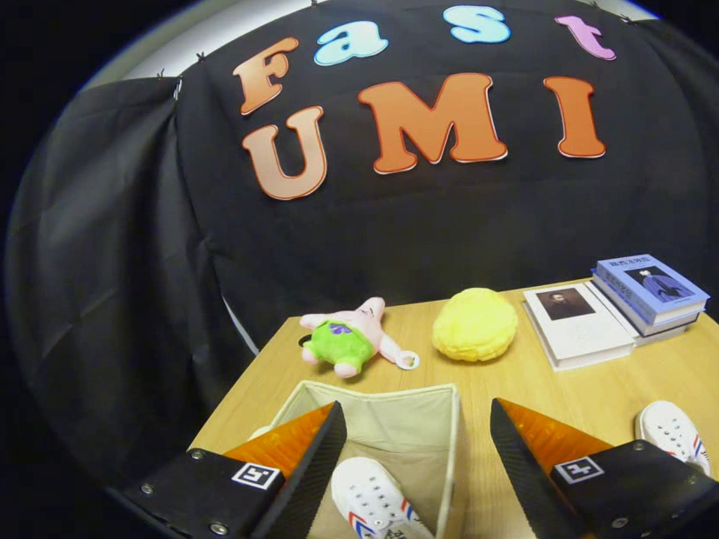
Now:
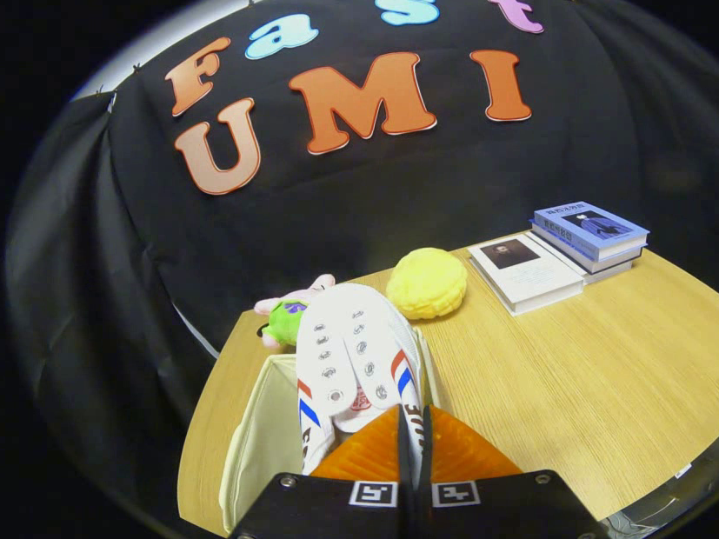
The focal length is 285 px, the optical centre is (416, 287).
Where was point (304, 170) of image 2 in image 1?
[369, 188]
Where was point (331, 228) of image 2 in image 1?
[390, 250]
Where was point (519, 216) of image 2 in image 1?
[581, 262]
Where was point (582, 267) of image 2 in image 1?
[636, 328]
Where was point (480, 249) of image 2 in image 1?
[536, 294]
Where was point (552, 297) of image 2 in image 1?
[598, 357]
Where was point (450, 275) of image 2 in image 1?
[500, 322]
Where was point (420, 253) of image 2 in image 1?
[474, 293]
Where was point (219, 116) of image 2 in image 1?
[288, 121]
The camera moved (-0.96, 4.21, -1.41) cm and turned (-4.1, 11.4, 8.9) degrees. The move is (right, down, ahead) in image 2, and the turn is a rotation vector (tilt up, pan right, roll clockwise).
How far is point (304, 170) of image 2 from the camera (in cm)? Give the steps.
Same point in image 1: (369, 188)
Lens distortion: too large to triangulate
Depth ~ 67.7 cm
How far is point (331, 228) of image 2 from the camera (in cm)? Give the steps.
Same point in image 1: (390, 250)
Lens distortion: too large to triangulate
Depth ~ 78.5 cm
